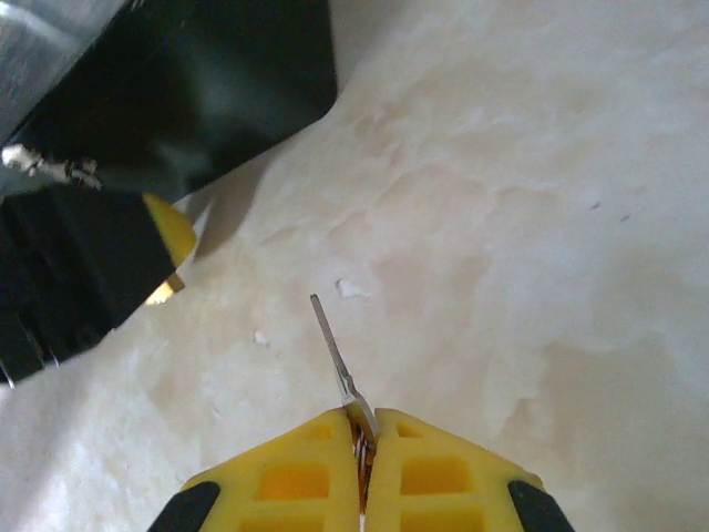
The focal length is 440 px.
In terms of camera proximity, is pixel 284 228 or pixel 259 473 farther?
pixel 284 228

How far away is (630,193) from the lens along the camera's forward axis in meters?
0.117

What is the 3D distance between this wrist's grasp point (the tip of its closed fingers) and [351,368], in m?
0.069

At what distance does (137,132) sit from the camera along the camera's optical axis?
0.188 meters

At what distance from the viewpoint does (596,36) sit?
12.9 centimetres

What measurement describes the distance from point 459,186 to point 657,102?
59 mm

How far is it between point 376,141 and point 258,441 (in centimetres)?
13.4

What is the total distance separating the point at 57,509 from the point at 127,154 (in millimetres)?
241

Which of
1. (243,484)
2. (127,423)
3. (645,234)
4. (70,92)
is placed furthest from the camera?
(127,423)

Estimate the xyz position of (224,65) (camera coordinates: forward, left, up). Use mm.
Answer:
(156, 47, 74)

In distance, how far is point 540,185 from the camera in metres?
0.132

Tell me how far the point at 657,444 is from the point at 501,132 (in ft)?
0.323

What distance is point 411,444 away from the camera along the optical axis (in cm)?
7.5

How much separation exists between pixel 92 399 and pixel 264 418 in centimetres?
16.2

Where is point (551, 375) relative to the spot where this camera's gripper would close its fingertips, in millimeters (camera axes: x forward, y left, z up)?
(28, -54, 6)

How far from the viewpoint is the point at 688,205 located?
0.109m

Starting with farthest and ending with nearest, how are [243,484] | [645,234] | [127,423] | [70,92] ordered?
1. [127,423]
2. [70,92]
3. [645,234]
4. [243,484]

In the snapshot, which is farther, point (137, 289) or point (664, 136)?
point (137, 289)

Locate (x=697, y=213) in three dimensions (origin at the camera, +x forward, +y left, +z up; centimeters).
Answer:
(10.7, -8.5, 1.4)

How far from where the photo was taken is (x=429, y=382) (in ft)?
0.467

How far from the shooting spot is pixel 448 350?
141mm

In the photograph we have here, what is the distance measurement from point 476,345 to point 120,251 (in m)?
0.141

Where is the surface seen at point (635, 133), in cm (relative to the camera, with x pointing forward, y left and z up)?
(11.9, -7.7, 3.8)

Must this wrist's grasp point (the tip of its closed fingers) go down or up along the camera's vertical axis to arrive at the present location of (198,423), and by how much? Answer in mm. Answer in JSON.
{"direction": "down", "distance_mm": 39}

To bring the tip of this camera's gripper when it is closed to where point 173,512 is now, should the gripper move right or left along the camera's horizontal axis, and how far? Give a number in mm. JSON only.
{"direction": "left", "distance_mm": 25}

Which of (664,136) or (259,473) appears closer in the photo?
(259,473)

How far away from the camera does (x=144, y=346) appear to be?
0.251m
